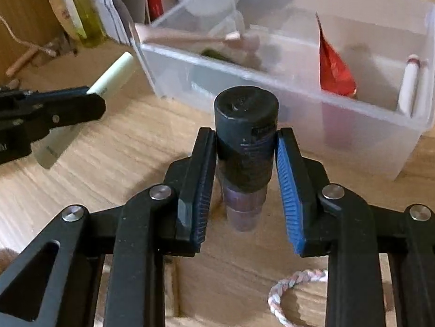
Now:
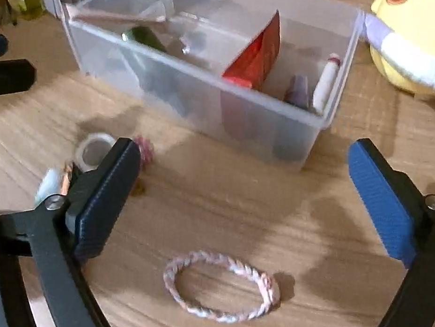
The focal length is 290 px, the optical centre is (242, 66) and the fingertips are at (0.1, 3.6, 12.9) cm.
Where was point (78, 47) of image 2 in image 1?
[152, 70]
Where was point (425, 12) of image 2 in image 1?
out of view
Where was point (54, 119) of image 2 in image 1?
[132, 147]
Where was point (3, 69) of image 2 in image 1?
[74, 99]
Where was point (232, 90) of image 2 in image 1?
[325, 100]
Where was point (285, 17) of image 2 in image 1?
[358, 20]
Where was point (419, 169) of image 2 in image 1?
out of view
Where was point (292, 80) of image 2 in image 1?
[375, 85]
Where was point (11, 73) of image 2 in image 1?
[82, 103]
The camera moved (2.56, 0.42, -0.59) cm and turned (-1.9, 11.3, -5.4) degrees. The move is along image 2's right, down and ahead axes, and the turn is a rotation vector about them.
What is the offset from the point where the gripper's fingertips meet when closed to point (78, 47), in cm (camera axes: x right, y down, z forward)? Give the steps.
Match in image 1: (152, 70)
Lens distortion: too large to triangulate
Depth by eye ≈ 26.4 cm
Right of the camera ≈ -16.8 cm
Down from the camera ≈ -2.0 cm
Offset = (right, down, depth) - fingertips = (-16.8, -2.0, 26.4) - (0.1, 3.6, 12.9) = (-16.9, -5.6, 13.5) cm
Between the fingers? no
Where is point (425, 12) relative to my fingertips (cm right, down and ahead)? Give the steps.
Match in image 1: out of view, so can't triangulate
Depth by eye ≈ 21.5 cm
Right of the camera ≈ 16.2 cm
Down from the camera ≈ -4.7 cm
Offset = (right, down, depth) - fingertips = (16.2, -4.7, 21.5) - (0.1, 3.6, 12.9) = (16.1, -8.3, 8.6) cm
Between the fingers? no
